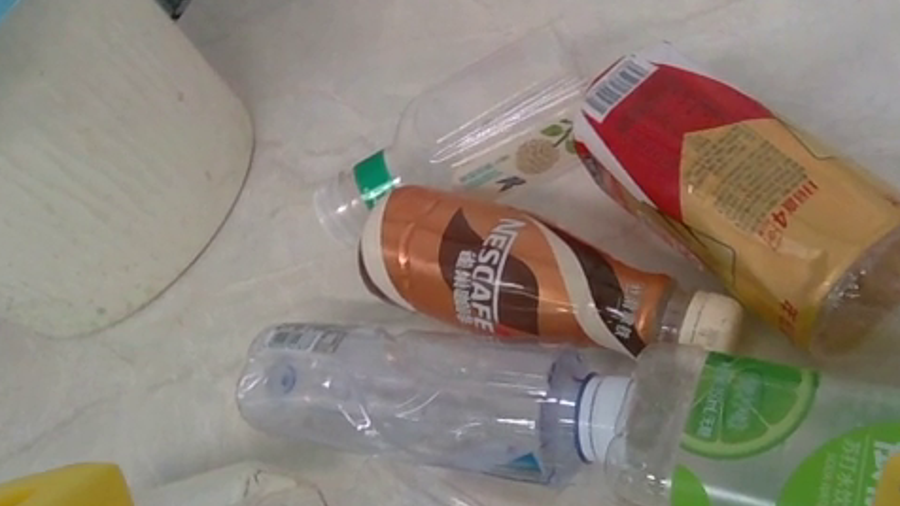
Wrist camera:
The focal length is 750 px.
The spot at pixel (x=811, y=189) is 0.065 meters above the tabletop.
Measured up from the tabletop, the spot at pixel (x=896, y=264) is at 0.049 meters.
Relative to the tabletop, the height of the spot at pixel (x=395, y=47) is 0.000 meters.
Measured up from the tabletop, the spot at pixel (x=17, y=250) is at 0.088 meters.
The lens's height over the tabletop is 0.289 meters.
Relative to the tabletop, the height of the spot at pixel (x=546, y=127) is 0.042 meters.
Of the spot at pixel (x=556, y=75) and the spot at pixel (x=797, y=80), the spot at pixel (x=556, y=75) is higher.
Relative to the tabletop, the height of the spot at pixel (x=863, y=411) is 0.057 meters.
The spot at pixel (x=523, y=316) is 0.041 meters above the tabletop.
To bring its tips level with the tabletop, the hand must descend 0.202 meters.
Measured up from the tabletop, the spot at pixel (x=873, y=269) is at 0.057 meters.
